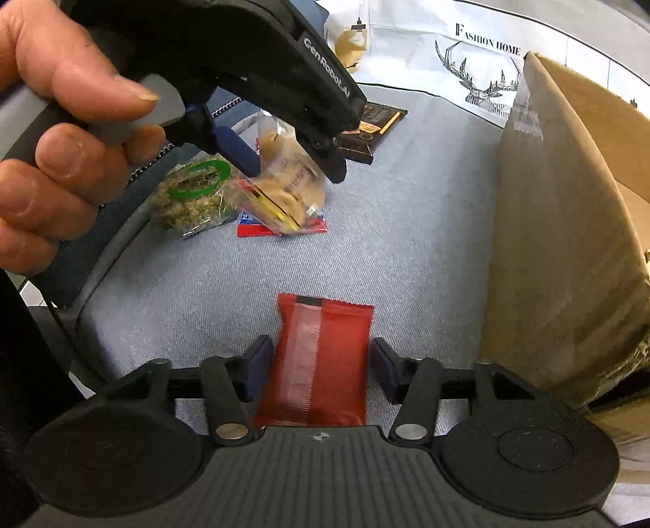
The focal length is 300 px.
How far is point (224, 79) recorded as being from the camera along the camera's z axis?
4.14 inches

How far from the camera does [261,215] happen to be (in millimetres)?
192

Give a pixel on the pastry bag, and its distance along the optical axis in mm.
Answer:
[280, 191], 180 mm

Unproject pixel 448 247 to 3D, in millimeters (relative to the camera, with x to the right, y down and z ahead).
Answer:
(92, -19, 208)

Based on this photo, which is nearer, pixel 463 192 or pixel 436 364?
pixel 436 364

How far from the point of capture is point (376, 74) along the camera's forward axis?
15.70 inches

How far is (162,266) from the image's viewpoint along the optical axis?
20.7 centimetres

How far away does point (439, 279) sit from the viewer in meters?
0.19

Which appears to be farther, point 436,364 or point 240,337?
point 240,337

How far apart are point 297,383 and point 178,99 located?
132 millimetres

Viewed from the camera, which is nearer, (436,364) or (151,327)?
(436,364)

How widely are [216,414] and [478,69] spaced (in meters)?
0.58

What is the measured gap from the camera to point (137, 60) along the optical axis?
7.8cm

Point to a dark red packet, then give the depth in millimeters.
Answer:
(321,362), 129 millimeters

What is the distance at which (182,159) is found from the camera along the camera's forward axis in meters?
0.26

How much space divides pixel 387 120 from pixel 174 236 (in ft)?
0.78

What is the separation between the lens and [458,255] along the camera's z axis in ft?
0.67

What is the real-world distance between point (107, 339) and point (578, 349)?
25.3 cm

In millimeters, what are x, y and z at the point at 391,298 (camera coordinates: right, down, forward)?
(43, 16, 186)
